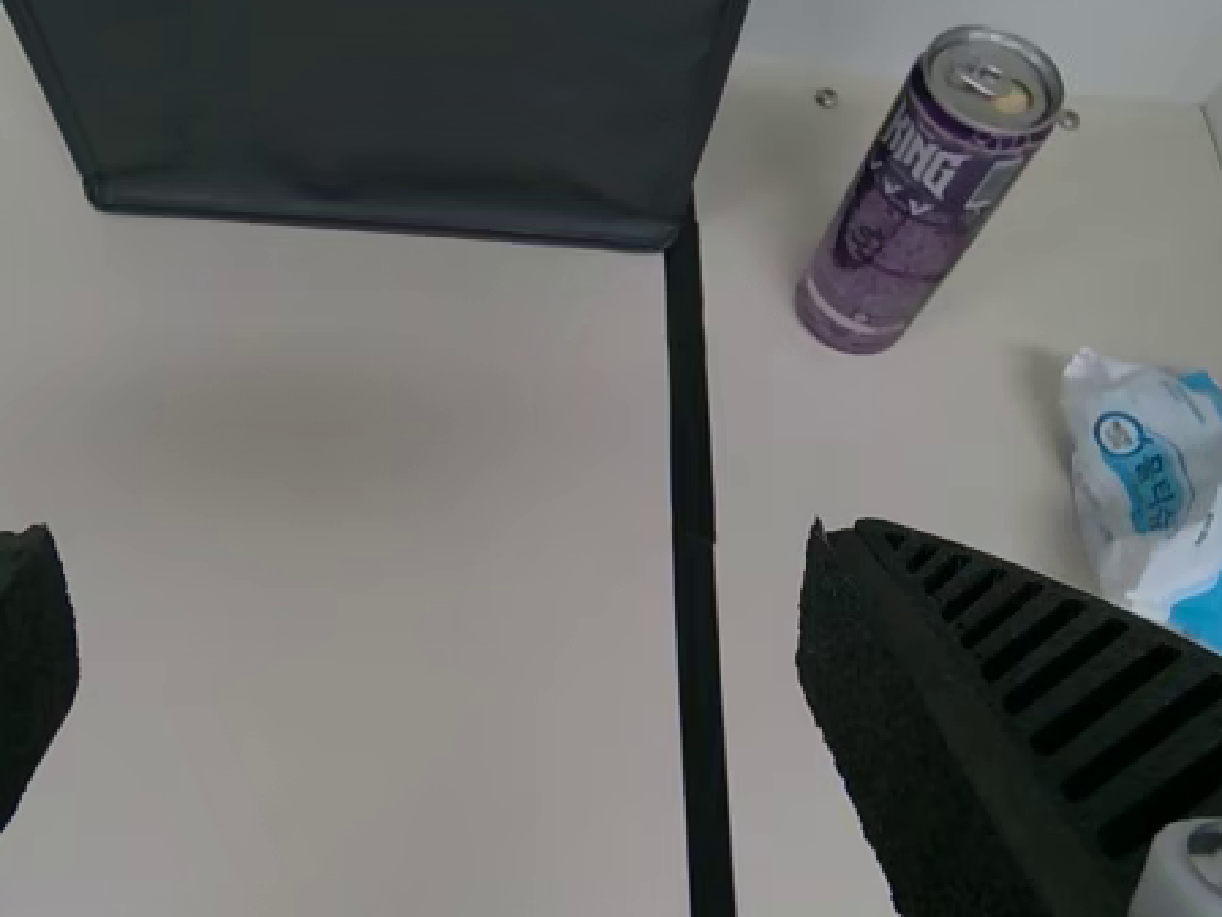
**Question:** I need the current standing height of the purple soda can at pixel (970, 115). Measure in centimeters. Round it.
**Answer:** It stands 15 cm high.

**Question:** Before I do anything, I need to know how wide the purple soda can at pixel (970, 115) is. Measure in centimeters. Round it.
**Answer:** Roughly 5 cm.

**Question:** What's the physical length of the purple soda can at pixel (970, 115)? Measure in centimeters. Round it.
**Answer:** Maybe 15 cm.

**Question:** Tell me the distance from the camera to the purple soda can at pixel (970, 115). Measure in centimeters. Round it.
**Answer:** 39 cm.

